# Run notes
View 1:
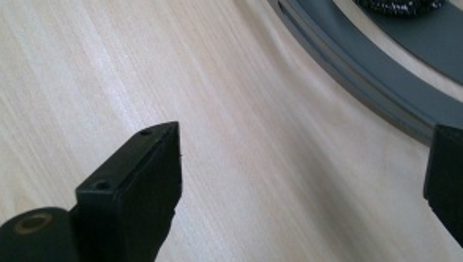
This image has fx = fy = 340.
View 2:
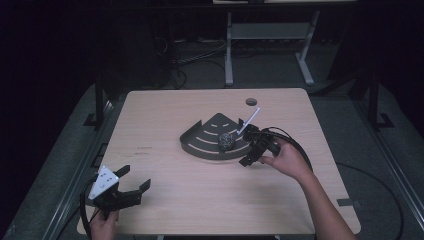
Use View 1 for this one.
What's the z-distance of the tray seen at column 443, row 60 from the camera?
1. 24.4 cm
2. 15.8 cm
2
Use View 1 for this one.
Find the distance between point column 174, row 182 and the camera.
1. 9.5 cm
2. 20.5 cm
1
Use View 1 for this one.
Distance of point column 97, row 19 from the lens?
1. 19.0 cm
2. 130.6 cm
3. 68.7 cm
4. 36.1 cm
1
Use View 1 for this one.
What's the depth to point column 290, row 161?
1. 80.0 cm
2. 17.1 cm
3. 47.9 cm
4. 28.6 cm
2
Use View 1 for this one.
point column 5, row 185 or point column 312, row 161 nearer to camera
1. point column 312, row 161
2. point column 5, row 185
1
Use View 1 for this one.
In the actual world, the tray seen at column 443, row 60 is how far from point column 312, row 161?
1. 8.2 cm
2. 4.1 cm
1
